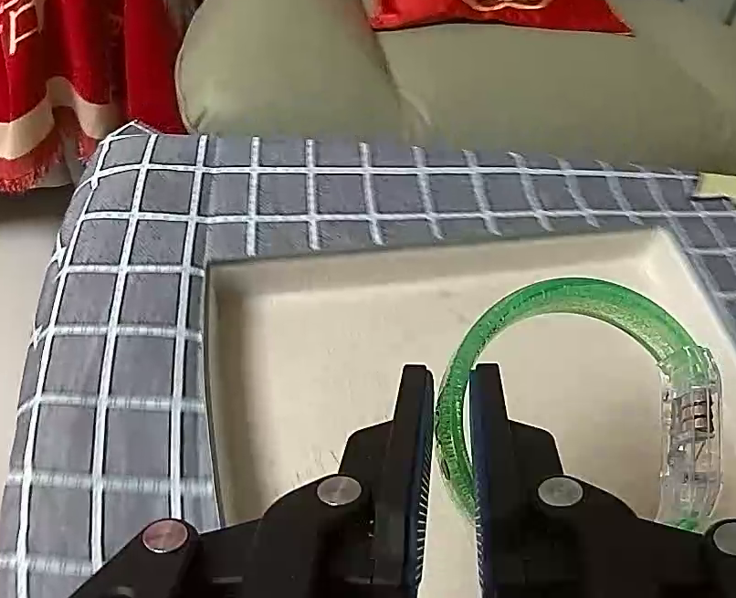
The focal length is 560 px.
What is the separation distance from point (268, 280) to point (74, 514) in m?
0.162

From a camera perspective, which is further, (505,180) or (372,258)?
(505,180)

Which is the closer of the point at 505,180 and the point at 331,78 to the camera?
the point at 505,180

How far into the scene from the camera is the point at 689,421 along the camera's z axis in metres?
0.127

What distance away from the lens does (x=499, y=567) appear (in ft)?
0.227

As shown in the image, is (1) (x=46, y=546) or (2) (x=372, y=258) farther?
(2) (x=372, y=258)

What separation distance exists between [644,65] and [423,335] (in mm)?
647

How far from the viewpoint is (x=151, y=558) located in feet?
0.231

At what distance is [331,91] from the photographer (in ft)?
1.840

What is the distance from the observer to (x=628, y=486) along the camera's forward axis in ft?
0.853

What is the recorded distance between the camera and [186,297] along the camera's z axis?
0.309m

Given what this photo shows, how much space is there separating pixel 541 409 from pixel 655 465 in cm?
7.2

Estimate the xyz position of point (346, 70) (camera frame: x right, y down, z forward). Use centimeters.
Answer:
(-2.9, -25.0, 58.6)

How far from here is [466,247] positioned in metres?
0.315

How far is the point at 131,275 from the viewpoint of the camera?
0.310m

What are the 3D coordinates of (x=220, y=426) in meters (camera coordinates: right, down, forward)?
(-0.069, 0.060, 0.252)

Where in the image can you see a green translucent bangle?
[566,307]

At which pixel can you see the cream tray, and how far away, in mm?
(301,343), 298 mm

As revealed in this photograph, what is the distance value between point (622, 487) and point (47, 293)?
1.120 ft
